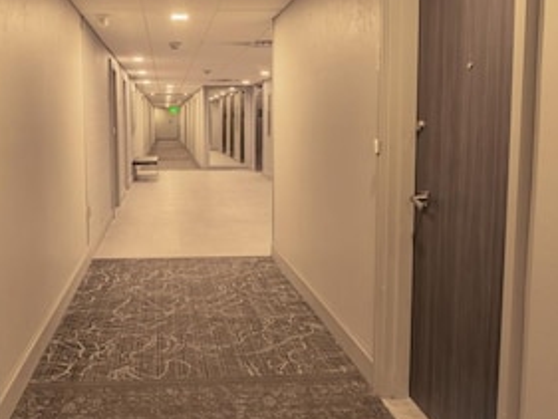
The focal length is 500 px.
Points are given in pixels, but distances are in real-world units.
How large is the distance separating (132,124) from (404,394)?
9.69 meters

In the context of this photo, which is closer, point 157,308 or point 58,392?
point 58,392

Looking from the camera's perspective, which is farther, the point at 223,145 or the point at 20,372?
the point at 223,145

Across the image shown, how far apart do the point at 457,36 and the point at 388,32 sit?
1.28 feet

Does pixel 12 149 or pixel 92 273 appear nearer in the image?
pixel 12 149

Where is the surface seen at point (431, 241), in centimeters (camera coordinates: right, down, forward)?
(71, 14, 260)

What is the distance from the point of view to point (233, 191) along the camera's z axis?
9794 millimetres

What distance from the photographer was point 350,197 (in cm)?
323

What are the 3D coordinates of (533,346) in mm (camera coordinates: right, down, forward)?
(768, 417, 1758)

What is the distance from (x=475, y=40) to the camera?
85.0 inches

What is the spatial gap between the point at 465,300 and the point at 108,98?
5.67m

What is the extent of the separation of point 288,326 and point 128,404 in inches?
56.4

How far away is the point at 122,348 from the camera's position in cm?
317

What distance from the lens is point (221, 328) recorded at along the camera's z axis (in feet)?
11.8

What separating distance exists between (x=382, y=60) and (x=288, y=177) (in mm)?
2268

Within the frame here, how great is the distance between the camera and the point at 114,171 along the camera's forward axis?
722 cm

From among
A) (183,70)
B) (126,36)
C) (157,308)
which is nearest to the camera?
(157,308)

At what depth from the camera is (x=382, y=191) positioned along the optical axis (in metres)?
2.71

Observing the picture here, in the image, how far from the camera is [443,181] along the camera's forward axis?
8.09 ft

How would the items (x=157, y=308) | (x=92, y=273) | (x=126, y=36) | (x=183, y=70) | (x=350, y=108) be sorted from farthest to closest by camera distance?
(x=183, y=70) > (x=126, y=36) > (x=92, y=273) > (x=157, y=308) > (x=350, y=108)

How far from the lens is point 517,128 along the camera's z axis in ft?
5.63

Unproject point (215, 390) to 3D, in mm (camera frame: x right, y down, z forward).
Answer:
(-379, 969, 2766)

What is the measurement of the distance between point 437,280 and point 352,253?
73 centimetres
